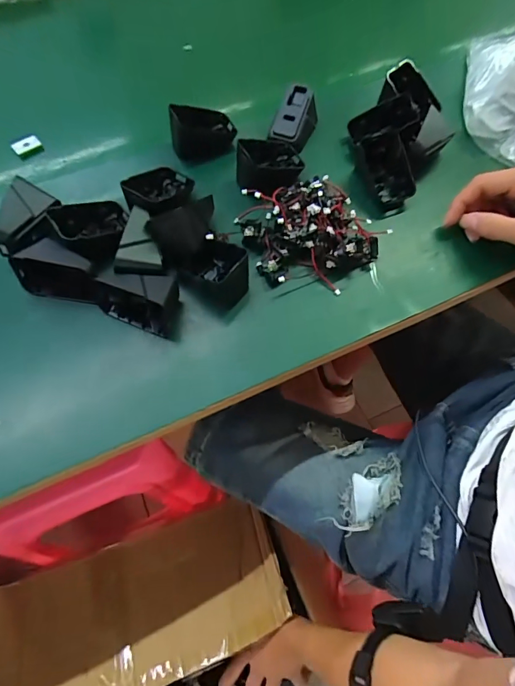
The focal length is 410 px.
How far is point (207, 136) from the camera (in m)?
0.40
